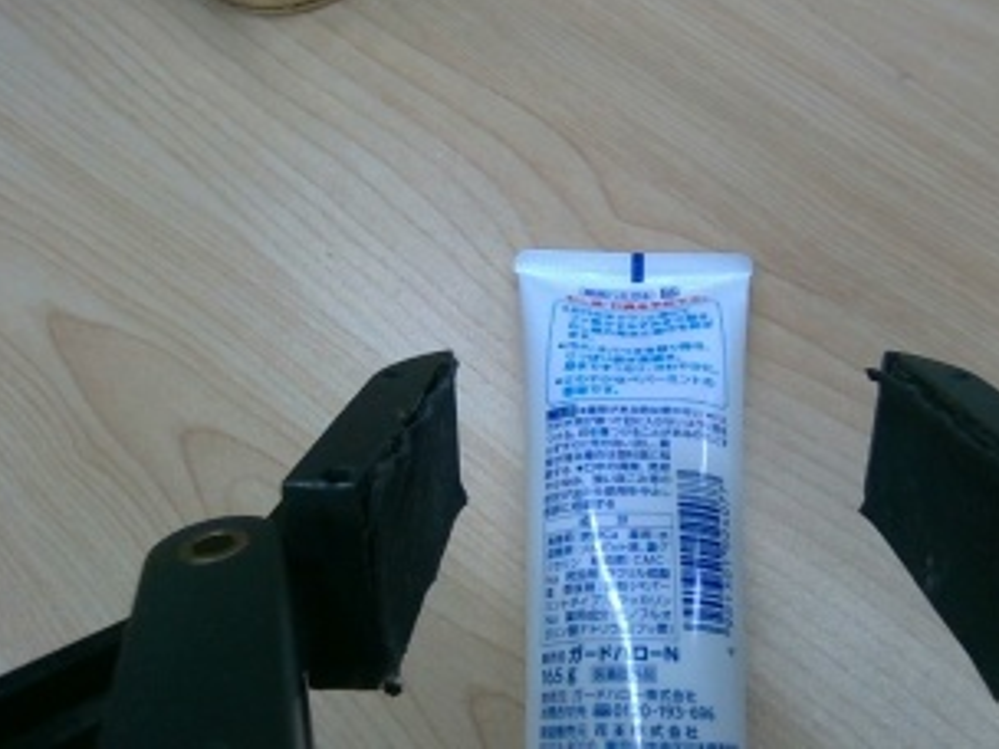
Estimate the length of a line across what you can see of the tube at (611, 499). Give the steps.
Real size ~ 4.3 cm
Endpoints: (530, 499), (737, 499)
Size in pixels = 737 - 530 = 207 px
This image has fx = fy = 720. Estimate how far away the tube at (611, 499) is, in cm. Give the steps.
Distance = focal length * real size / size in pixels = 720 * 4.3 / 207 = 15.0 cm
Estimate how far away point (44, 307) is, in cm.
19.5
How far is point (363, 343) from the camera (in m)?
0.19
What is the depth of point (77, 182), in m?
0.21
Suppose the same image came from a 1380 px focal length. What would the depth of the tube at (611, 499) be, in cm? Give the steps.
Distance = focal length * real size / size in pixels = 1380 * 4.3 / 207 = 28.7 cm
